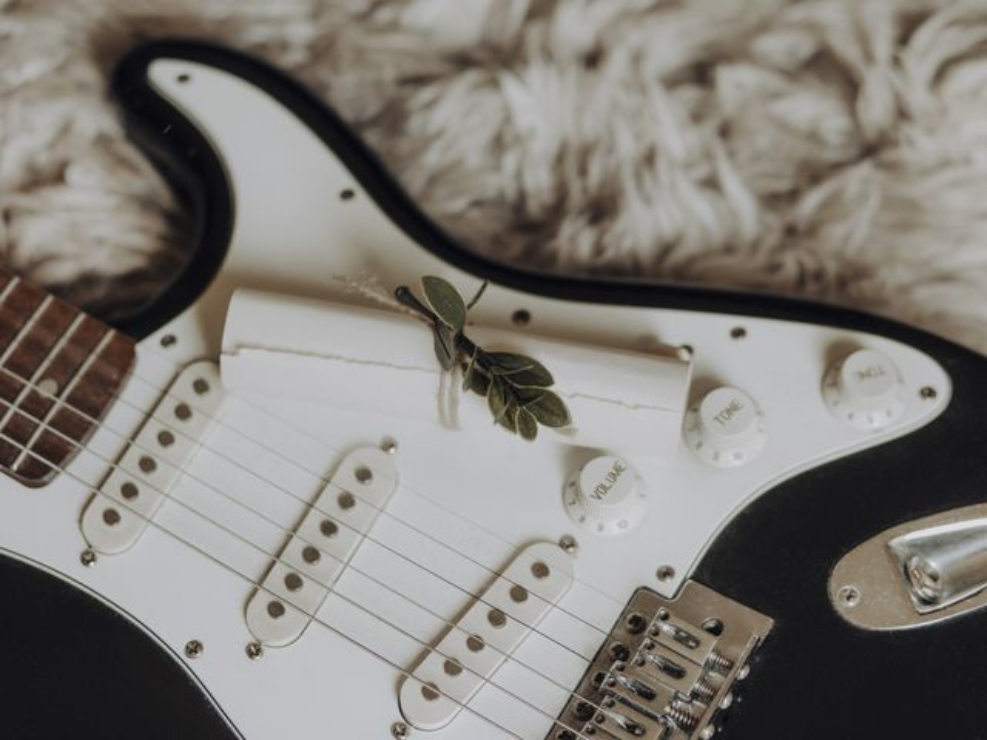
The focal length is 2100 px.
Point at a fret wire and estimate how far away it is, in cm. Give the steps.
Location: (64, 395)
Opposite edges: (11, 469), (108, 329)
Size in pixels = √((108 - 11)² + (469 - 329)²) = 170 px
Real size ≈ 5.6 cm
Depth = focal length × real size / size in pixels = 2100 × 5.6 / 170 = 69.2 cm
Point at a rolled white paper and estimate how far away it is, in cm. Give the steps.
Location: (410, 369)
Opposite edges: (225, 336), (683, 406)
Size in pixels = √((683 - 225)² + (406 - 336)²) = 463 px
Real size ≈ 14.6 cm
Depth = focal length × real size / size in pixels = 2100 × 14.6 / 463 = 66.2 cm
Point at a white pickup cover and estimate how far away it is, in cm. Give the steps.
Location: (321, 546)
Opposite edges: (259, 640), (384, 452)
Size in pixels = √((384 - 259)² + (640 - 452)²) = 226 px
Real size ≈ 7.1 cm
Depth = focal length × real size / size in pixels = 2100 × 7.1 / 226 = 66.0 cm
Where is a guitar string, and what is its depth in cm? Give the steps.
Location: (387, 514)
Opposite edges: (142, 347), (619, 606)
Size in pixels = √((619 - 142)² + (606 - 347)²) = 543 px
Real size ≈ 17.5 cm
Depth = focal length × real size / size in pixels = 2100 × 17.5 / 543 = 67.7 cm
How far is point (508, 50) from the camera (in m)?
0.756
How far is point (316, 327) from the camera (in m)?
0.666
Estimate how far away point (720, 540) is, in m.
0.660
